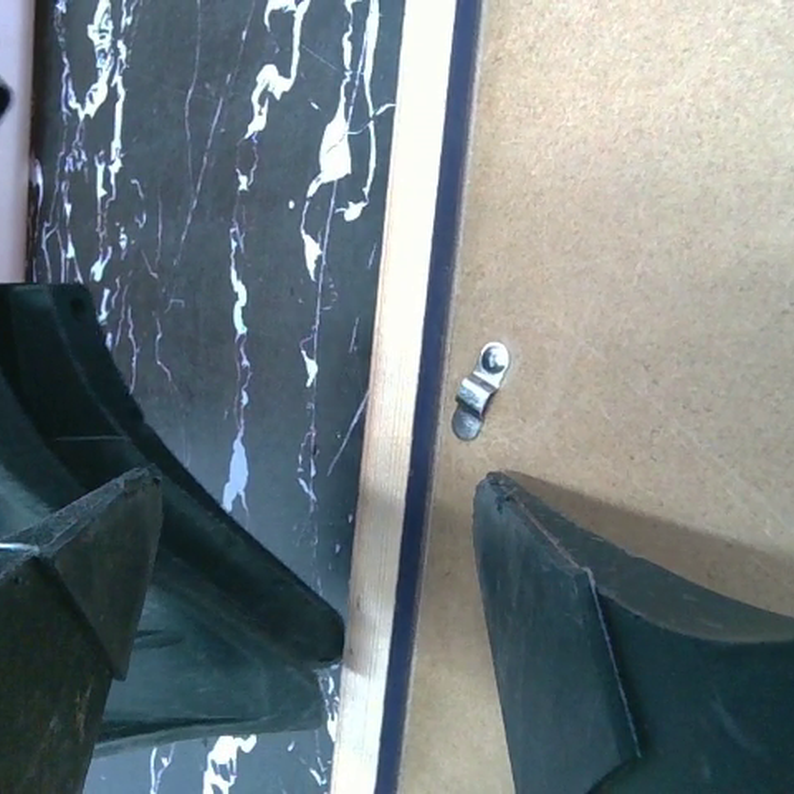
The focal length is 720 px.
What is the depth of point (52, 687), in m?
0.096
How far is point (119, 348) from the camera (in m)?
0.306
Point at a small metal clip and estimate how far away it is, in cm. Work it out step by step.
Location: (480, 384)
Endpoints: (456, 437), (500, 342)
Size in the image = √((500 − 456)² + (437 − 342)²) = 105 px
Actual size ≈ 2.3 cm
Distance from the camera = focal length × actual size / size in the image = 720 × 2.3 / 105 = 15.8 cm
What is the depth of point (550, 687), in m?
0.097
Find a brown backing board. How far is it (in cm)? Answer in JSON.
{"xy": [753, 265], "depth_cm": 11.7}
